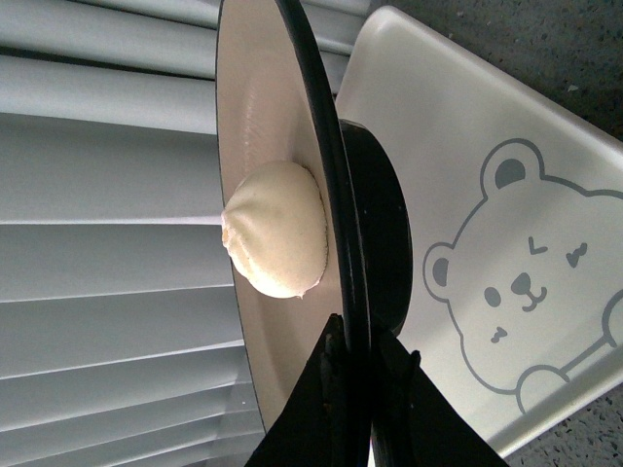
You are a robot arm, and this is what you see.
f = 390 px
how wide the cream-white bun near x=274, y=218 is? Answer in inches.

1.6in

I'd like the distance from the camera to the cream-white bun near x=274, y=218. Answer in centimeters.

14.2cm

